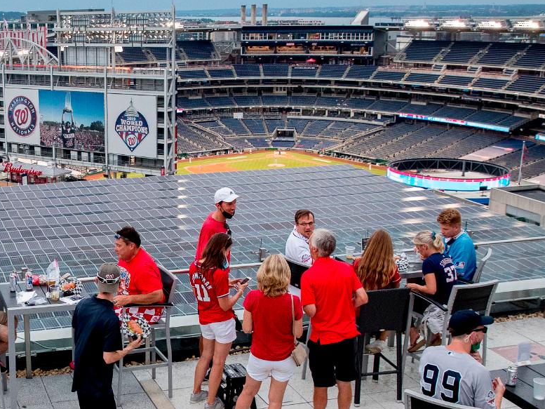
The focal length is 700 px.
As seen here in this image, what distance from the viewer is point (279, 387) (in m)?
6.34

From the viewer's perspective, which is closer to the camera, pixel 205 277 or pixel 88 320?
pixel 88 320

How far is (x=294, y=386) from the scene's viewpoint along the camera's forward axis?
7.76 m

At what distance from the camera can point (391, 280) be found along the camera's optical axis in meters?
7.46

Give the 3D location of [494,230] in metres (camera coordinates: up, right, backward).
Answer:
(-0.58, 4.97, -15.76)

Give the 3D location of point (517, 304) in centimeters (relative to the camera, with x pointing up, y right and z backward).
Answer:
(-142, 347, -997)

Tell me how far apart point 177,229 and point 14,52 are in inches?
2318

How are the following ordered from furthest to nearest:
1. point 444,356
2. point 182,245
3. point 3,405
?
point 182,245 → point 3,405 → point 444,356

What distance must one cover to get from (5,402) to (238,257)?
6.02 meters

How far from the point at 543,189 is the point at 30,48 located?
4385 cm

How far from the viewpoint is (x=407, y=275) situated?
8270mm

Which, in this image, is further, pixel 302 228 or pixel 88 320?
pixel 302 228

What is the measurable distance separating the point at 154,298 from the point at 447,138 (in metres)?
69.0

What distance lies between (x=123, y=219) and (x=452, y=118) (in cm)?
6392

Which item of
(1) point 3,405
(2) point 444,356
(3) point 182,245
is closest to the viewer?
(2) point 444,356

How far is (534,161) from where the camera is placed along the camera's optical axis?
204ft

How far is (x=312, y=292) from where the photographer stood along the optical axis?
6493 millimetres

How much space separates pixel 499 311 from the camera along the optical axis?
9.90 meters

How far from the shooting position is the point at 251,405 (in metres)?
7.20

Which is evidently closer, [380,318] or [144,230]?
[380,318]

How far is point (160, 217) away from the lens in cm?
1739

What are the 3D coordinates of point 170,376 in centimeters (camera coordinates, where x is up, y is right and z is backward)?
(-179, -107, -734)

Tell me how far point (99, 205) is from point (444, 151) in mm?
55469
